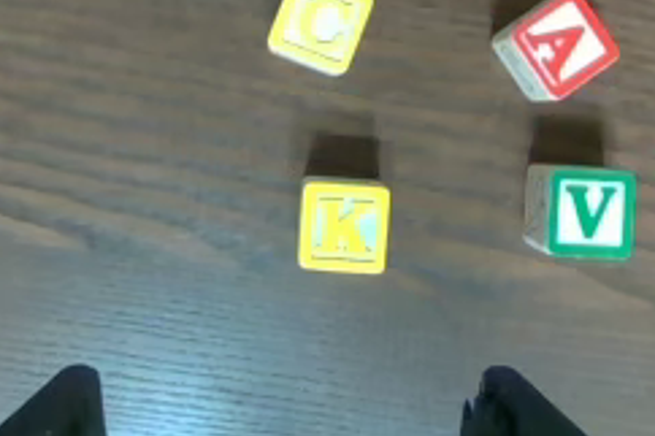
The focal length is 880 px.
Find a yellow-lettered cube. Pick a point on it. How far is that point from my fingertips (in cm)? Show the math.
Where the fingertips would meet: pixel (270, 418), depth ≈ 9.5 cm
Yellow-lettered cube: pixel (323, 9), depth ≈ 30.8 cm
Forward = object depth − fingertip depth = 30.8 − 9.5 = 21.3 cm
Right of the fingertips ≈ 1.6 cm
Down from the fingertips ≈ -6.8 cm
Straight-line distance = √(forward² + right² + down²) = √(21.3² + 1.6² + (-6.8)²) = 22.4 cm
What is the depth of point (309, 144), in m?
0.338
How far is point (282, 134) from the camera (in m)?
0.338
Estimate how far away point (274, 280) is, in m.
0.337
